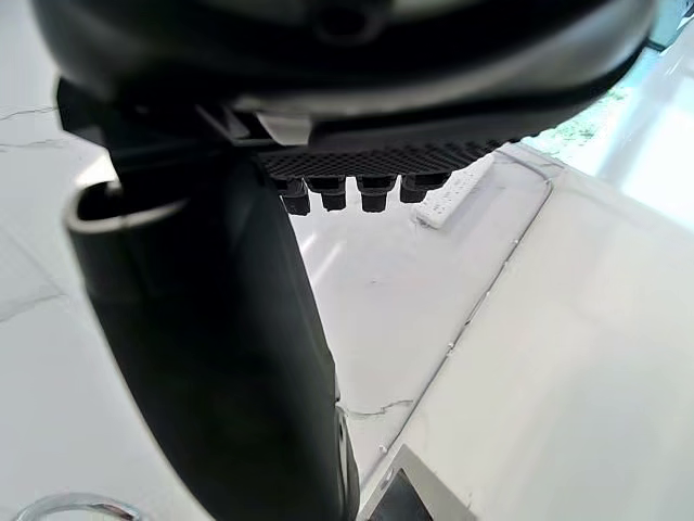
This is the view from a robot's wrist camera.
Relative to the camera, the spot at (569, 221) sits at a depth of 63.4cm.
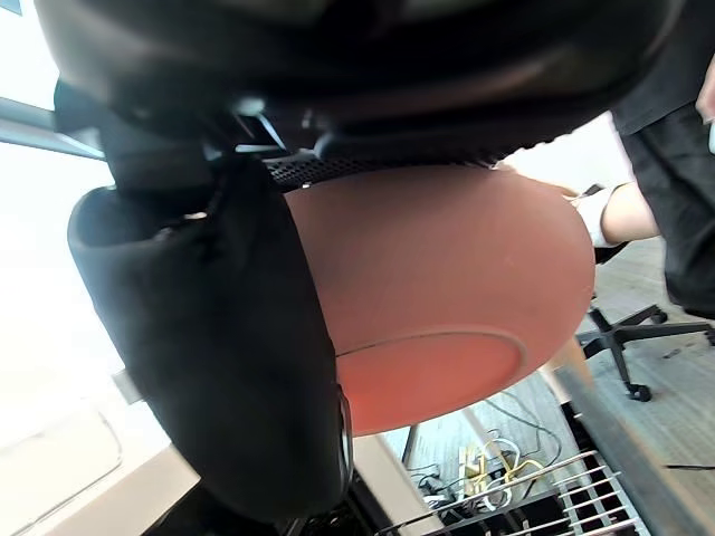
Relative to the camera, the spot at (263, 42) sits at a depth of 4.1cm.
